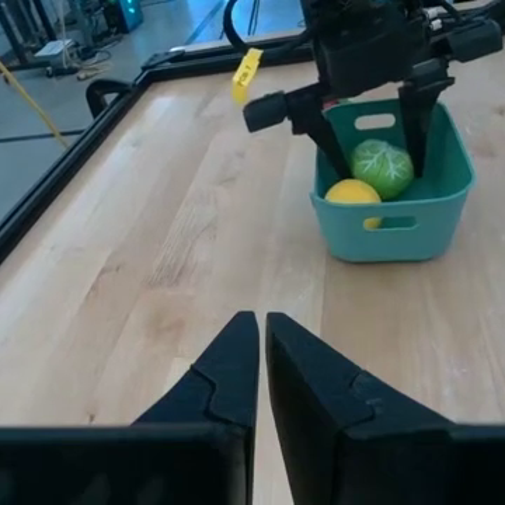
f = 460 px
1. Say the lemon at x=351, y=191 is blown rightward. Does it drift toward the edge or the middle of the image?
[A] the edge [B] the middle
A
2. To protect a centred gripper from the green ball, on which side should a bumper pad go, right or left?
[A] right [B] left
A
